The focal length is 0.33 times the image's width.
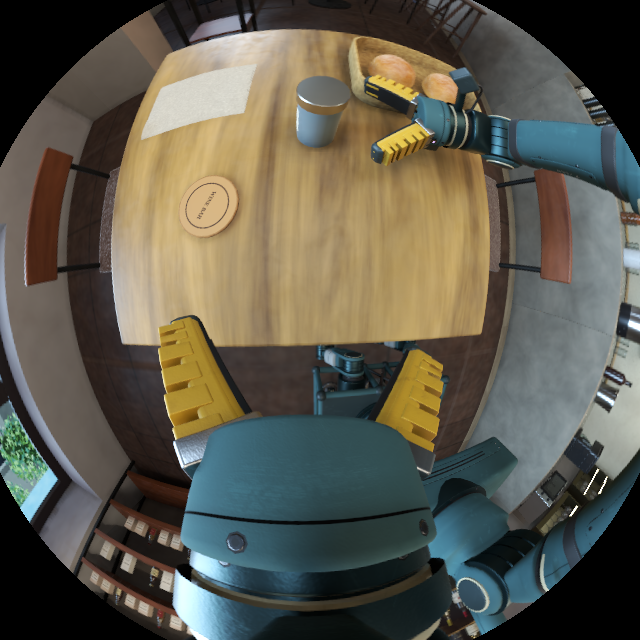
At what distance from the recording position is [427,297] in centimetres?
31.1

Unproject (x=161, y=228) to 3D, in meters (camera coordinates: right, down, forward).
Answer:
(-0.239, -0.138, 0.239)

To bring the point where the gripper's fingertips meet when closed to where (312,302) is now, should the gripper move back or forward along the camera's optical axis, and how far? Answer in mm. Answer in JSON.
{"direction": "forward", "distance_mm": 177}

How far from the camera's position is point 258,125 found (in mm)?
216

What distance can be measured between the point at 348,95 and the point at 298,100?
0.055m

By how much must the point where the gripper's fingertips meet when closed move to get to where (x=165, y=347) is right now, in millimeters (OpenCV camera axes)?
(-54, -8, -45)

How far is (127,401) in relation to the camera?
1.069 metres

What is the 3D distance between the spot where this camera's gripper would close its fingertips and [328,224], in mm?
214

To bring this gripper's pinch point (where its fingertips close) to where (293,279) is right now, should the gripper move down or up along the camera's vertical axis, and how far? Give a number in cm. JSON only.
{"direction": "up", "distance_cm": 7.4}

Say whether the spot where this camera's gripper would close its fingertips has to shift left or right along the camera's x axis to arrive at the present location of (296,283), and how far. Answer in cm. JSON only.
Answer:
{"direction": "left", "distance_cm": 2.3}

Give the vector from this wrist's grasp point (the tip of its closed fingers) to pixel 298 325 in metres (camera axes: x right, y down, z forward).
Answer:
(-0.022, -0.012, 0.183)

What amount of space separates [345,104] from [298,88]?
55 mm

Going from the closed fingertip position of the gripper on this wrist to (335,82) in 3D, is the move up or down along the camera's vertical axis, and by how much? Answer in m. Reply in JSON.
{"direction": "up", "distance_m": 0.285}

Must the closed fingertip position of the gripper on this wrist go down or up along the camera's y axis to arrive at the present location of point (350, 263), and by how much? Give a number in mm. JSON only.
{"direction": "up", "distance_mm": 98}

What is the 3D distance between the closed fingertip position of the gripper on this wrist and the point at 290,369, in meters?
1.050

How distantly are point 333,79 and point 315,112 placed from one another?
57 mm

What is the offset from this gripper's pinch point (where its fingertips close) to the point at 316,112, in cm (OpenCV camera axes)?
(0.5, -24.3, 3.6)

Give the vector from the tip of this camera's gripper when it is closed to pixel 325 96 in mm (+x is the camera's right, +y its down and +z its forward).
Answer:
(14, -256, 20)

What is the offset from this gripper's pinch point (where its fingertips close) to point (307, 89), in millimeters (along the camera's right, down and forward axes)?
(-5, -266, 15)

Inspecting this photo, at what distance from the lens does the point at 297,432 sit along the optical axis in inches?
1.53
